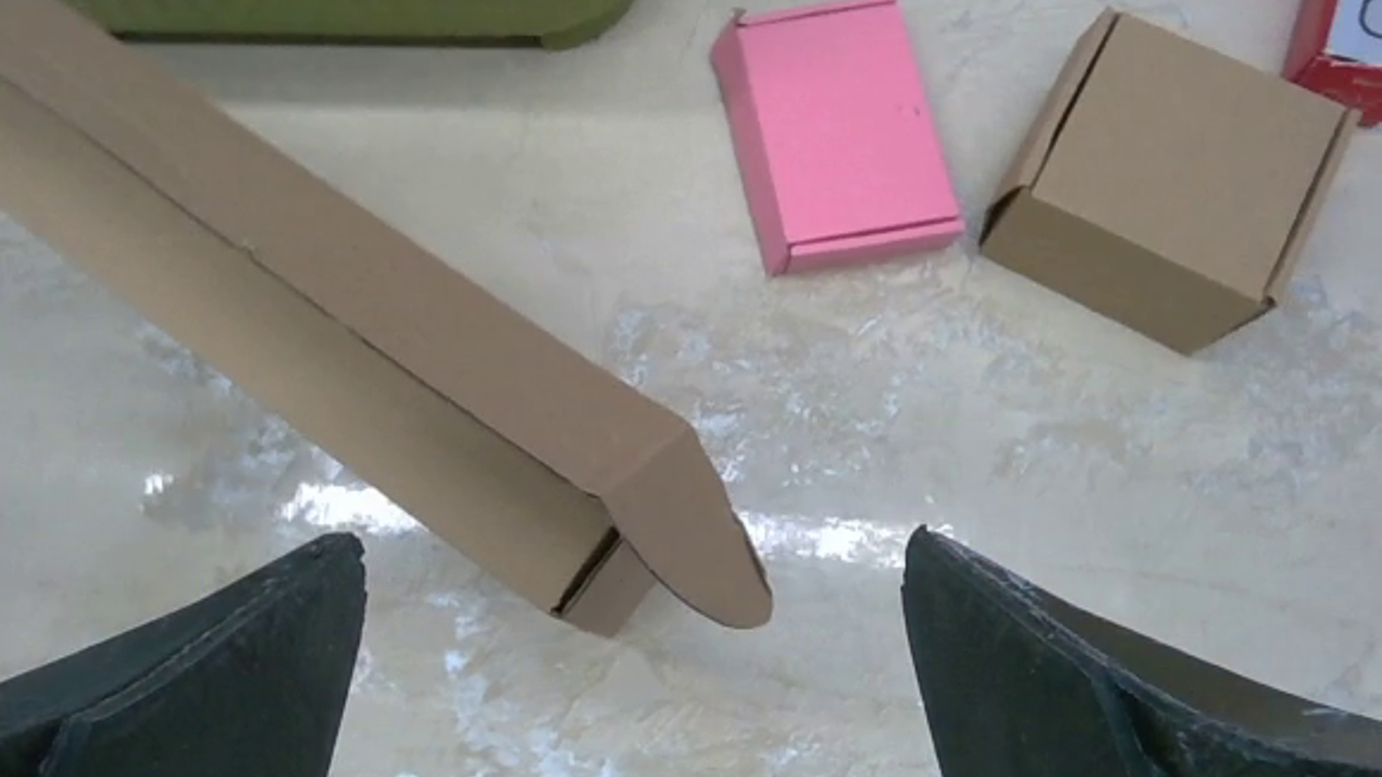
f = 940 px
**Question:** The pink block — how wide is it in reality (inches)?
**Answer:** 3.6

